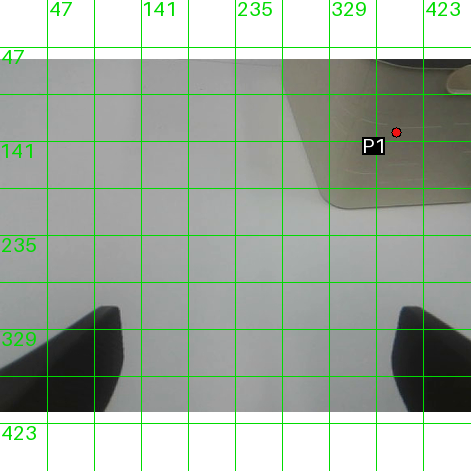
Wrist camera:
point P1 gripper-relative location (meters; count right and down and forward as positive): [0.137, -0.022, 0.290]
